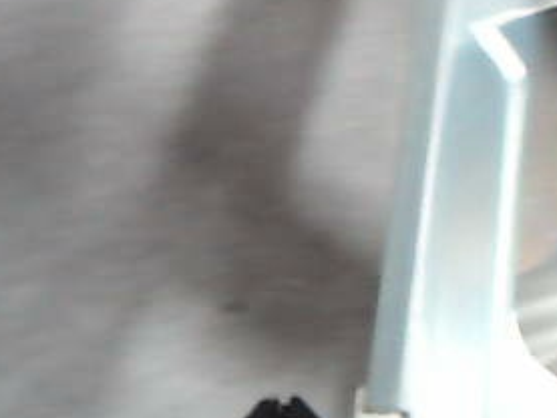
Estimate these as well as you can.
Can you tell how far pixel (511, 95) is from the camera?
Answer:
17.8 centimetres.
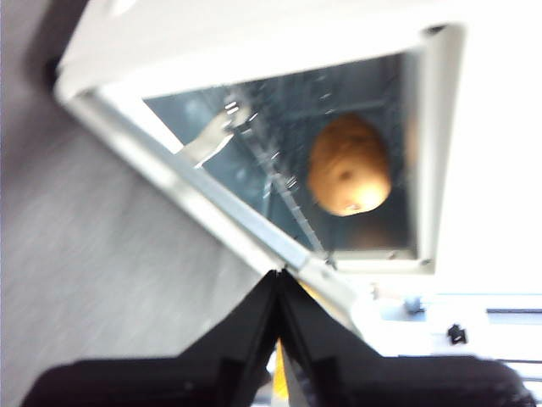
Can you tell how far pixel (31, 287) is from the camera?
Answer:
20.2 centimetres.
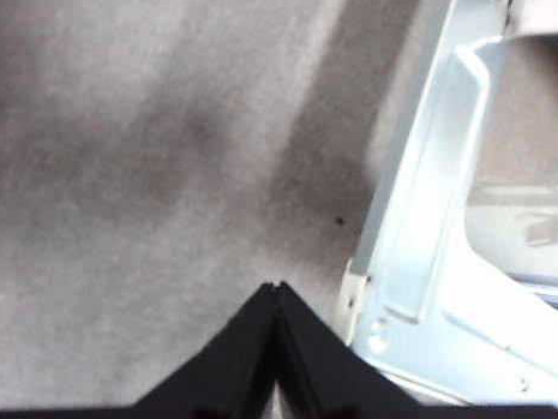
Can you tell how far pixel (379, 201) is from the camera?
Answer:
13.1 centimetres.
